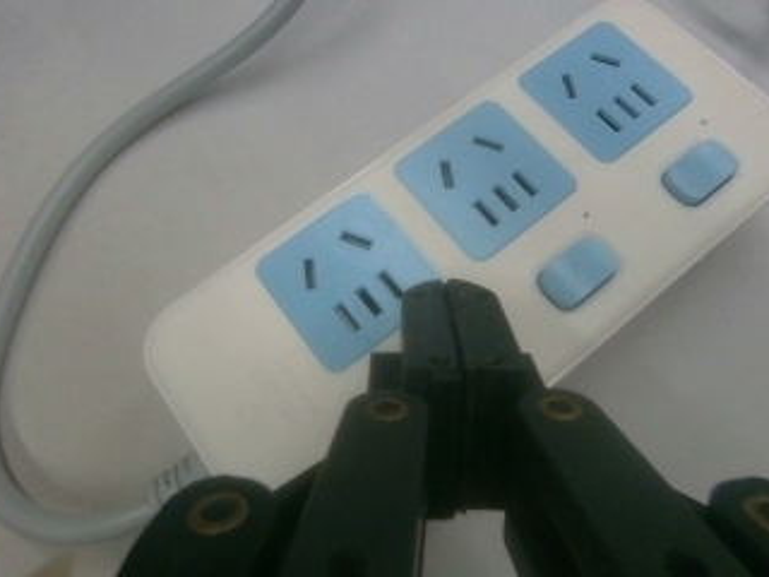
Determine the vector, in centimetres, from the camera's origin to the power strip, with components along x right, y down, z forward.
(4.1, -2.4, 12.8)
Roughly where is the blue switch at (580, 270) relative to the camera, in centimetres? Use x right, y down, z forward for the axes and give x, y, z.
(4.2, -0.4, 12.0)
